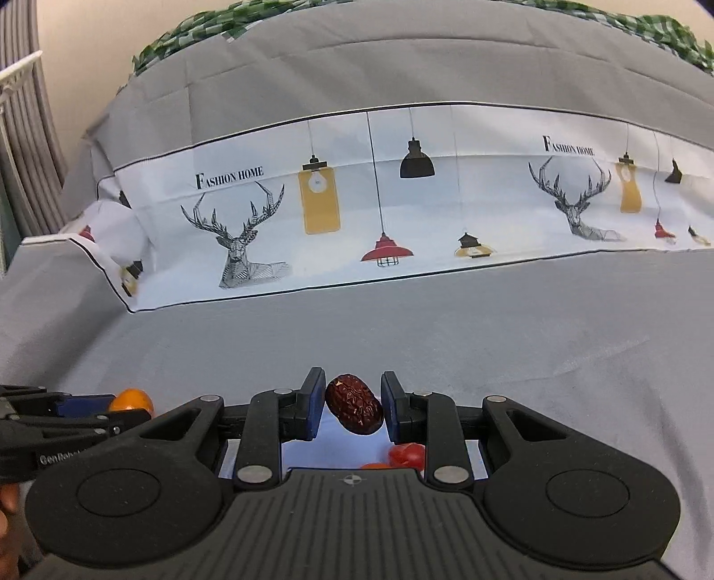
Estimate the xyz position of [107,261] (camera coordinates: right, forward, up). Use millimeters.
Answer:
(-413, 445, 66)

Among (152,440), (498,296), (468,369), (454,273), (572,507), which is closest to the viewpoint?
(572,507)

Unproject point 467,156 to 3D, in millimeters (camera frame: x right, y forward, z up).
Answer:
(190, 500, 241)

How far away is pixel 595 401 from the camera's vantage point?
26.2cm

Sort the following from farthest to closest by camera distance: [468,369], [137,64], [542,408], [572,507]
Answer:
1. [137,64]
2. [468,369]
3. [542,408]
4. [572,507]

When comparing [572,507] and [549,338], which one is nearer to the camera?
[572,507]

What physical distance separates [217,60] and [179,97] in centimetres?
10.1

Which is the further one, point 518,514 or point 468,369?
point 468,369

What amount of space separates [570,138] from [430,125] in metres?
0.272

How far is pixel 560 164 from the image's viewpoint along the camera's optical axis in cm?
48.1

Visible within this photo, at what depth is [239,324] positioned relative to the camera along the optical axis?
17.54 inches

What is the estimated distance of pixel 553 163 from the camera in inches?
19.05

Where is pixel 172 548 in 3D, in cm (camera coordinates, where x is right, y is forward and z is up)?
(-2.6, 3.3, -3.6)

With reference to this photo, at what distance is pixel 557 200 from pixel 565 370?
0.365m

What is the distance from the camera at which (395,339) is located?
0.385 m

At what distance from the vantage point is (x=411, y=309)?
1.380ft

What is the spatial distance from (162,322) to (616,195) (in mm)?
864

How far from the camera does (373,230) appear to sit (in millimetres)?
548

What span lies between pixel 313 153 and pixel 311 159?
1.0cm

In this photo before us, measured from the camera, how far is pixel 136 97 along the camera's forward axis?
47.1 centimetres

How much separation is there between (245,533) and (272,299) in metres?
0.454

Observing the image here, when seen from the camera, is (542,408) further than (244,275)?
No

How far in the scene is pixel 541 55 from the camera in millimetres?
406
